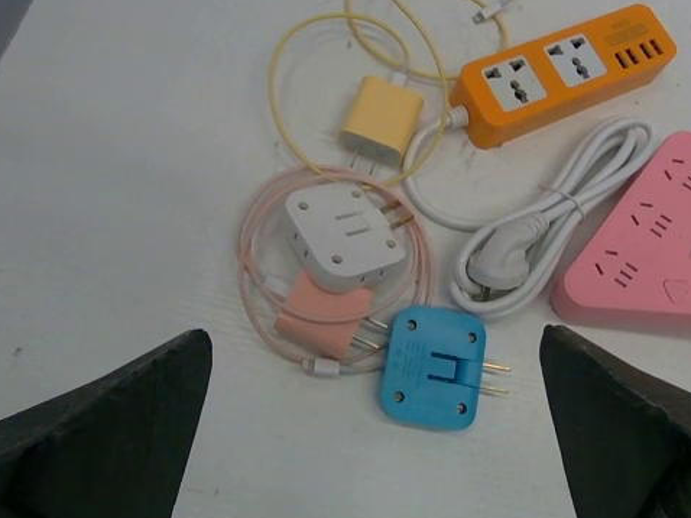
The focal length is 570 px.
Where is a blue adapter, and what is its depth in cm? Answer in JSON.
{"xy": [434, 366], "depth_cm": 31.1}
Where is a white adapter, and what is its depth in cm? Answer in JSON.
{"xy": [346, 236], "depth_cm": 30.9}
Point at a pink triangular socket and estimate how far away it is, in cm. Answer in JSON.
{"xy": [677, 246], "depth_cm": 33.3}
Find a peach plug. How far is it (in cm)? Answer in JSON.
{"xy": [321, 306], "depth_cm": 30.3}
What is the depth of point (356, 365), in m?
0.322
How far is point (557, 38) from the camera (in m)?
0.376
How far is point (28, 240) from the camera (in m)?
0.316
